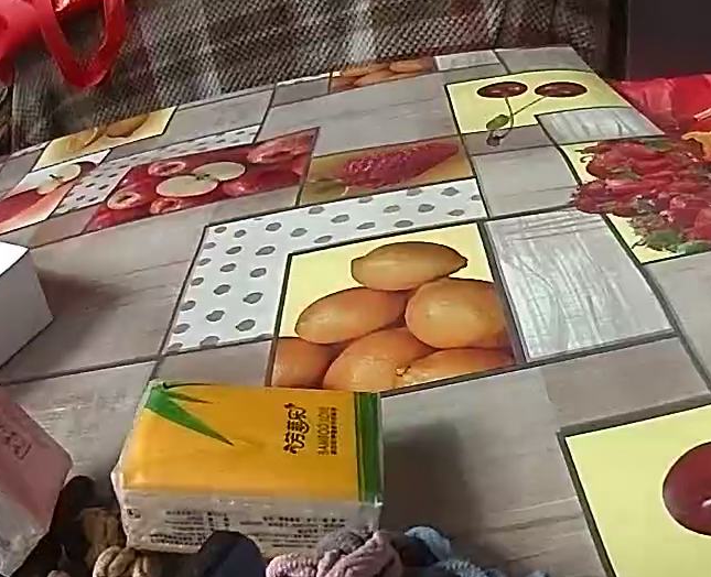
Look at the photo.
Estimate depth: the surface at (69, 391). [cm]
29.3 cm
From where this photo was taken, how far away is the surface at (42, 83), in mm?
797 mm
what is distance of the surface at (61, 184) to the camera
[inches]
22.3 in
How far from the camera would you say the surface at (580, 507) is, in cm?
18.1 cm
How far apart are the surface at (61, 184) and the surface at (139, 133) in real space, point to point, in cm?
10.2 cm
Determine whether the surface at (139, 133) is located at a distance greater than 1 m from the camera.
No
